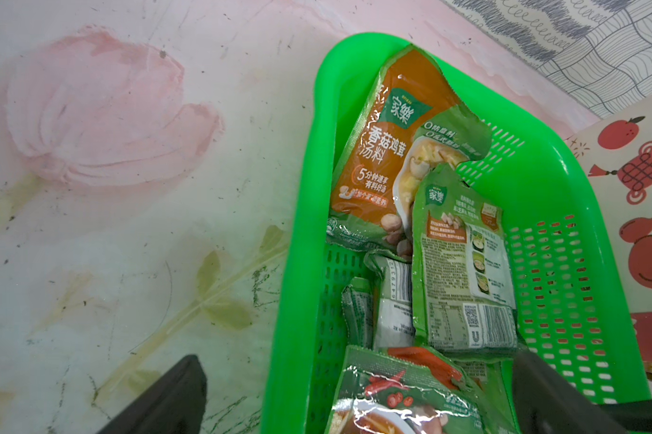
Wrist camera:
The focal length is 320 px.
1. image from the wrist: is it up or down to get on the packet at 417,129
Up.
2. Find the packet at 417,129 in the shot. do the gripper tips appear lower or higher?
Lower.
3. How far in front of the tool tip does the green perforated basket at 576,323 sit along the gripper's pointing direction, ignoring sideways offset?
About 12.0 cm.
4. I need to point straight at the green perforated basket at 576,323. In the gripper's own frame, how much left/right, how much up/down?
17.3 cm right, 11.6 cm down.
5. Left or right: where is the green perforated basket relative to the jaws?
Right.
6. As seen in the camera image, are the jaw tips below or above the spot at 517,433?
Above.
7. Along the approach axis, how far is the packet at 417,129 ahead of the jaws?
About 19.2 cm.
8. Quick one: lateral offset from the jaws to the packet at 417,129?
4.8 cm right.
